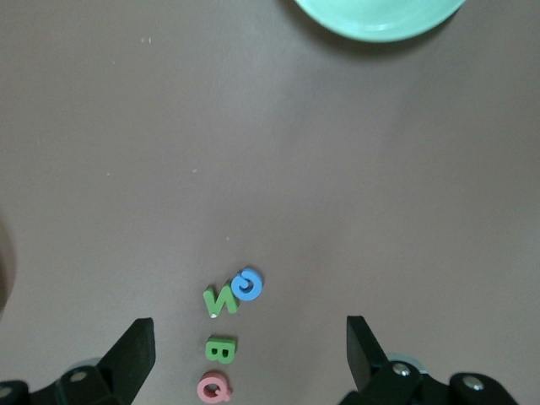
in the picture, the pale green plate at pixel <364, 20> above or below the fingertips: Above.
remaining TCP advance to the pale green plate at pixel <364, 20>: 16 cm.
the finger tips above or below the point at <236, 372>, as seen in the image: Above.
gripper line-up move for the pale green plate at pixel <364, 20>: 10 cm right; 21 cm up.
